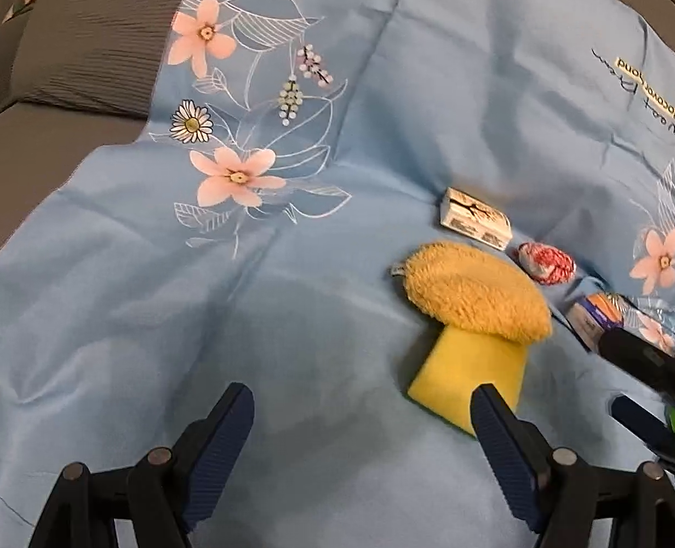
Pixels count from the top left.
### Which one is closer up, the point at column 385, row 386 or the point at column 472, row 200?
point at column 385, row 386

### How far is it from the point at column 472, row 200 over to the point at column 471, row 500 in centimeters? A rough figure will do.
28

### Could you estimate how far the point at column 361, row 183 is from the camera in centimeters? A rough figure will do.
34

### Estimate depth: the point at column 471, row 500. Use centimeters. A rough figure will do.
15

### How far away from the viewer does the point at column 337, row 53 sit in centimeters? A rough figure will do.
29

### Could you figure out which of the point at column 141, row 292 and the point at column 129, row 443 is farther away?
point at column 141, row 292

